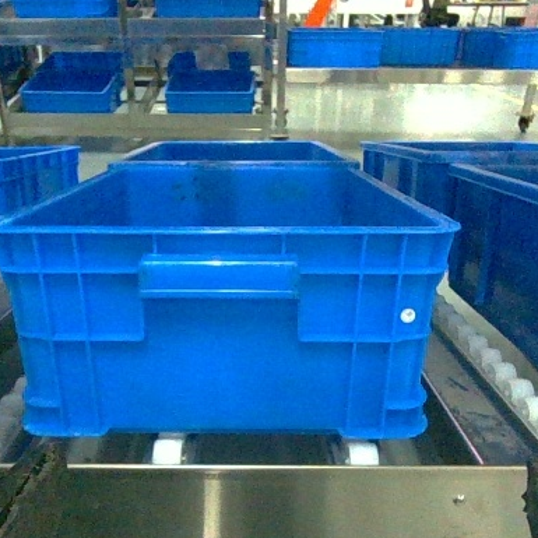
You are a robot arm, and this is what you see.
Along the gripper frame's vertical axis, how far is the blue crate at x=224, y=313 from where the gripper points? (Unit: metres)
0.102 down
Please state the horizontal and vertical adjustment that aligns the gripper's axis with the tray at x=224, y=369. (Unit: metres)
0.026 to the left / 0.147 down
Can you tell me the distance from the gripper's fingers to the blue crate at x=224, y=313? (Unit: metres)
0.290
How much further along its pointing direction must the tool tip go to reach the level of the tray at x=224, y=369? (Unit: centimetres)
26.8
